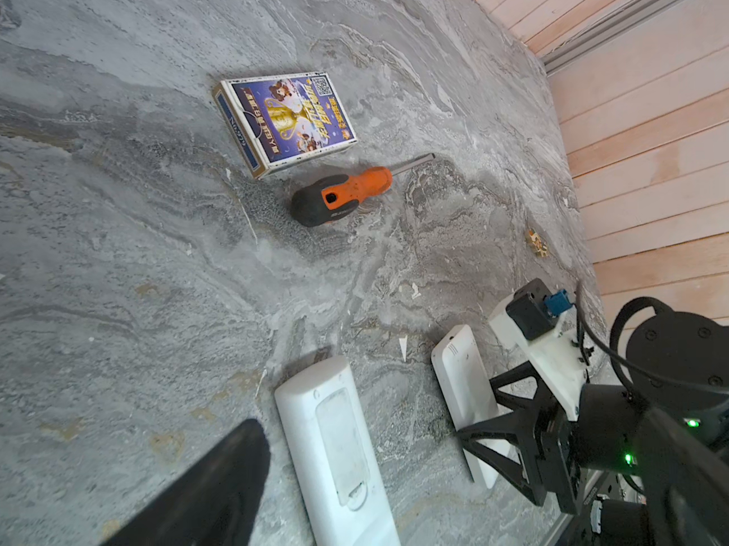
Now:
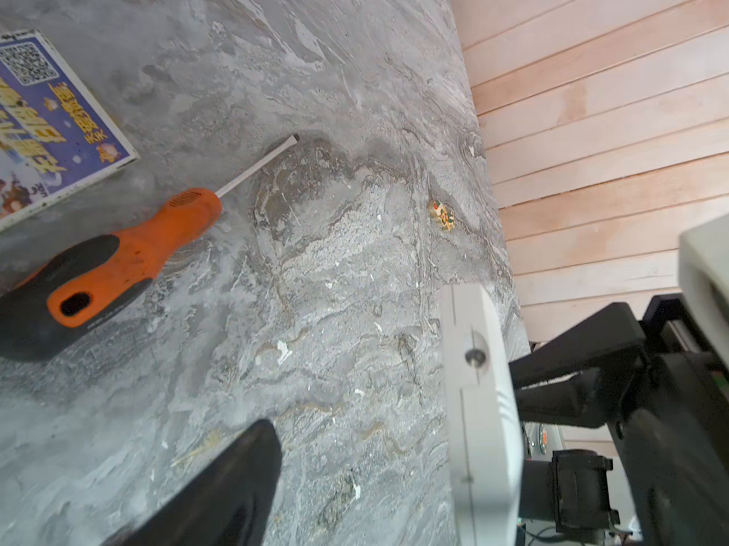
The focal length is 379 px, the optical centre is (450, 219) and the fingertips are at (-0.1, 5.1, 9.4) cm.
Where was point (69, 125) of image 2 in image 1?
[333, 117]
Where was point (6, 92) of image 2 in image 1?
[313, 97]
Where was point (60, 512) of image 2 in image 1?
[302, 319]
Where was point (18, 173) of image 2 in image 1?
[313, 134]
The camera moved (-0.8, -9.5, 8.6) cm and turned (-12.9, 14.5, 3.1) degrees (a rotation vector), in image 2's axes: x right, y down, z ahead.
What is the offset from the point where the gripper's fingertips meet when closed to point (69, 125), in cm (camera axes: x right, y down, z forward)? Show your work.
In image 1: (333, 117)
Lens distortion: small
Without the rotation = (333, 117) rotated by (12.9, -14.5, -3.1) degrees = (187, 7)
Disparity in x = 187 - 69 = 118 px
Pixels from centre = 187 - 450 = -263 px
Depth = (focal length · move right - pixels from centre · move ahead) / disparity = (379 · (-0.8) - (-263) · 8.6) / 118 = (-303.2 - (-2261.8)) / 118 = 1958.6 / 118 = 16.6 cm
Right of the camera ≈ -16.7 cm
Down from the camera ≈ -3.9 cm
From the fingertips = (right, down, depth) - fingertips = (-16.7, -3.9, 16.6) - (-0.1, 5.1, 9.4) = (-16.6, -9.0, 7.2) cm
Between the fingers? no
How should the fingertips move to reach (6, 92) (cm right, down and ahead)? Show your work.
In image 1: (313, 97)
Lens distortion: small
Without the rotation = (313, 97) rotated by (12.9, -14.5, -3.1) degrees = (154, -22)
Disparity in x = 154 - 6 = 148 px
Pixels from centre = 154 - 450 = -296 px
Depth = (focal length · move right - pixels from centre · move ahead) / disparity = (379 · (-0.8) - (-296) · 8.6) / 148 = (-303.2 - (-2545.6)) / 148 = 2242.4 / 148 = 15.2 cm
Right of the camera ≈ -17.9 cm
Down from the camera ≈ -4.8 cm
From the fingertips = (right, down, depth) - fingertips = (-17.9, -4.8, 15.2) - (-0.1, 5.1, 9.4) = (-17.8, -9.9, 5.8) cm
Between the fingers? no
